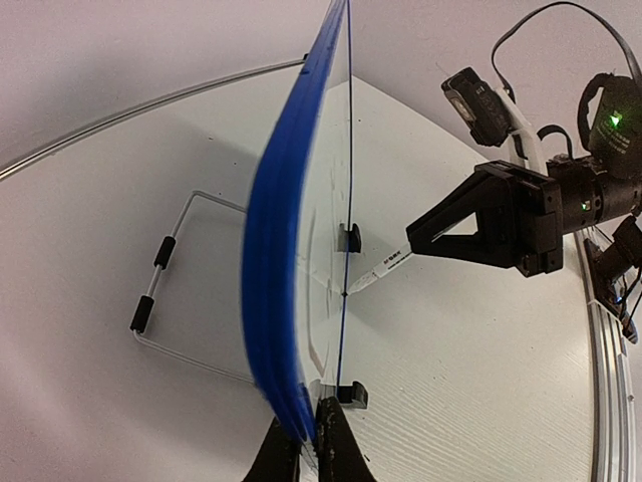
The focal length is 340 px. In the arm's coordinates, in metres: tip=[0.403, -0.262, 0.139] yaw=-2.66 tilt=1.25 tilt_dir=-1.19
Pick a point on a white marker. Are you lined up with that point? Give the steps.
White marker: pixel (397, 258)
Going straight down, the gripper lands at: (249, 460)
Gap right in the image ≈ 0.086 m
Gap up in the image ≈ 0.136 m
Image right, in the arm's axes = (cos(yaw), sin(yaw)) = (cos(-2.66), sin(-2.66)) = (-0.886, -0.463)
Image up, in the arm's axes = (-sin(yaw), cos(yaw)) = (0.463, -0.886)
Move = gap right × image right + gap up × image up = 0.086 × (-0.886, -0.463) + 0.136 × (0.463, -0.886) = (-0.013, -0.160) m
New position = tip + move = (0.403, -0.262) + (-0.013, -0.160) = (0.390, -0.422) m
Distance to move = √((-0.013)² + (-0.160)²) = 0.161 m
Lined up (within 0.02 m)? 0.161 ≥ 0.02, so no
